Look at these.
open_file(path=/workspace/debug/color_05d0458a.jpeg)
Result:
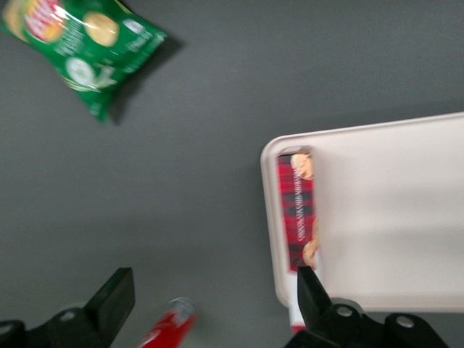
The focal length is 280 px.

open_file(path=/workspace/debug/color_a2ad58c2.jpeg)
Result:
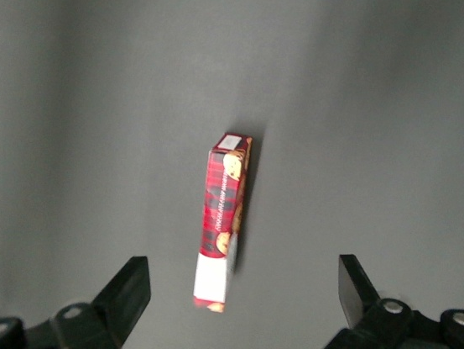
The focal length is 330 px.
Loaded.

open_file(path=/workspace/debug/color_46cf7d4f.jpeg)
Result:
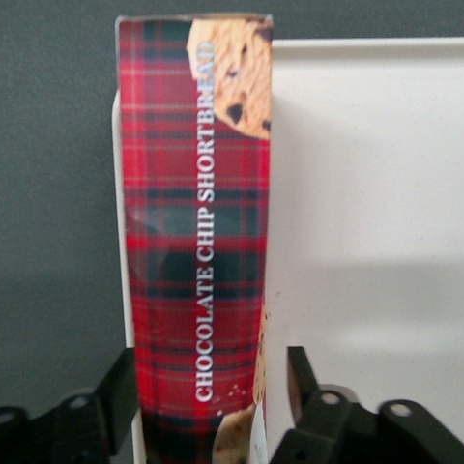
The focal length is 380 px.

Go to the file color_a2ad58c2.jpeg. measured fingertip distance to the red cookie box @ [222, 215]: 250 mm
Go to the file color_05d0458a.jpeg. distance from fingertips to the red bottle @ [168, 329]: 319 mm
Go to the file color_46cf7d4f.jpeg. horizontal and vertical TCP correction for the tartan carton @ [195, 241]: 0 mm to the left / 60 mm up
